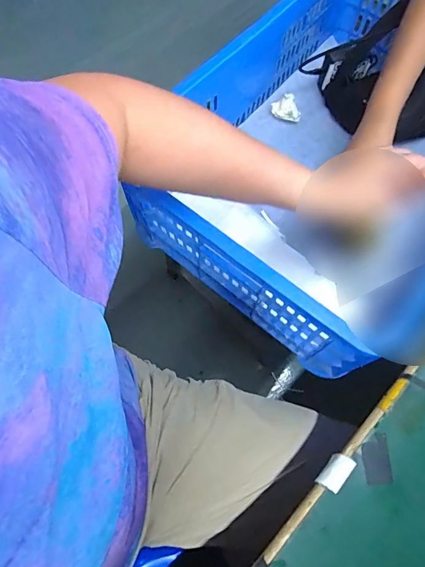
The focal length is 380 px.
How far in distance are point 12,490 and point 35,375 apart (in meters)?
0.05

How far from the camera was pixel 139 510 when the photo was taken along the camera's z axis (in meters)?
0.39

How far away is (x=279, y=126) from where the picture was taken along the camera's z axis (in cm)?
70.6

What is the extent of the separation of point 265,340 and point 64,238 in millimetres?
937

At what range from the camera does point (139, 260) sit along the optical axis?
1143 mm

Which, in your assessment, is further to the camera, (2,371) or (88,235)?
(88,235)

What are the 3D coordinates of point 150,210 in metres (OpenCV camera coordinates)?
(-0.085, -0.100, 0.519)

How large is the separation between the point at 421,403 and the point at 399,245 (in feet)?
1.04

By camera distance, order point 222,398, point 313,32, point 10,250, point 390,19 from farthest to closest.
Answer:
point 313,32
point 390,19
point 222,398
point 10,250

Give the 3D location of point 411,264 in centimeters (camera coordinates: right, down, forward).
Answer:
(29.3, -2.9, 56.3)

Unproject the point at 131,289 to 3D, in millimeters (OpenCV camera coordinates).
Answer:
(-247, 18, 1158)

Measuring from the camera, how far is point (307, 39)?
700mm

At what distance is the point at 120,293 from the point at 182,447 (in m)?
0.78

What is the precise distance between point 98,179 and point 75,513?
0.20 meters

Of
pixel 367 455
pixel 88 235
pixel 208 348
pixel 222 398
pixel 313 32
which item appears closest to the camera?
pixel 88 235

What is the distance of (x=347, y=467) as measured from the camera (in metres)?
0.31

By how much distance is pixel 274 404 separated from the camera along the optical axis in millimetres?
505

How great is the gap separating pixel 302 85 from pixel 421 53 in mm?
264

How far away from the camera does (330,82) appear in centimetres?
70.2

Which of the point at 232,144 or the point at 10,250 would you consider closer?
the point at 10,250

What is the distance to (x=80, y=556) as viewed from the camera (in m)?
0.23

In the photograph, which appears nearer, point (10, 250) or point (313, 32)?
point (10, 250)

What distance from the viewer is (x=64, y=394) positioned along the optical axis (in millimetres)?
204
